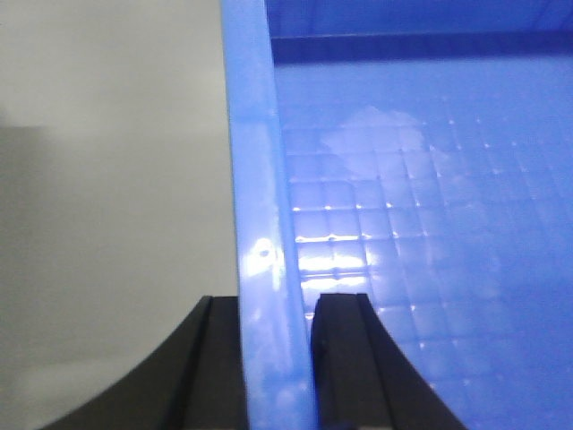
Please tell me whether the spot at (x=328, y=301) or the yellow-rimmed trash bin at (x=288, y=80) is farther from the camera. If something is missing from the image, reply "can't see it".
can't see it
Find the real distance, not the image one, between the spot at (x=351, y=71) and the spot at (x=343, y=227). Report lengths in cm.
12.0
